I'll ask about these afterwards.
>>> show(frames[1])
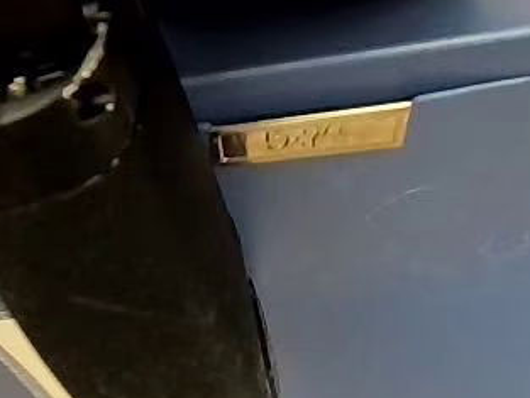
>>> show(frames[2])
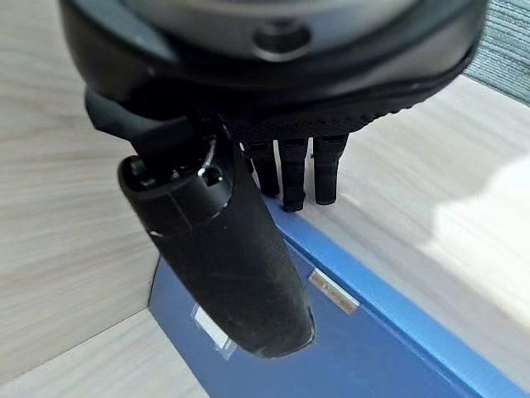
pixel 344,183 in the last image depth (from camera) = 179 millimeters
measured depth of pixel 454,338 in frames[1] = 112 millimeters
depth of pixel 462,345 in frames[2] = 137 millimeters
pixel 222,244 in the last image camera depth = 63 millimeters
